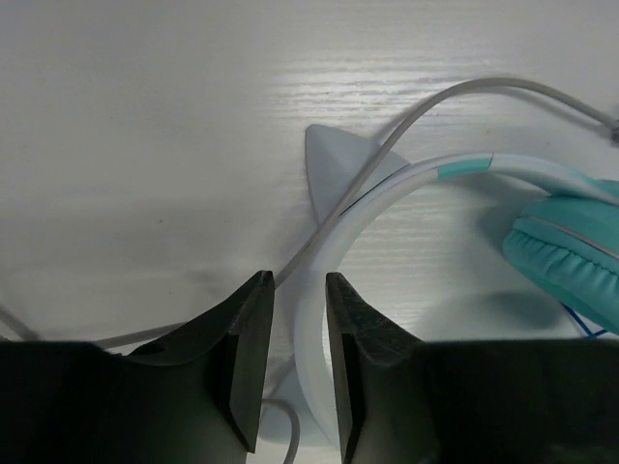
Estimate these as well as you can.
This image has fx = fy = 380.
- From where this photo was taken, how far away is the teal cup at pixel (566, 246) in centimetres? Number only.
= 15.1
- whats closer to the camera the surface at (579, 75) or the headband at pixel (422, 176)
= headband at pixel (422, 176)
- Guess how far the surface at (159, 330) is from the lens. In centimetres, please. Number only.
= 19.1
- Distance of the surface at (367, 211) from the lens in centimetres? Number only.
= 17.9
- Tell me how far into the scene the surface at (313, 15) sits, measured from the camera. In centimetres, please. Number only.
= 17.4
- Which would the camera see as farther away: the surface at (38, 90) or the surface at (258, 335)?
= surface at (38, 90)
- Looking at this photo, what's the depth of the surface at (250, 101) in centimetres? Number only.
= 17.7
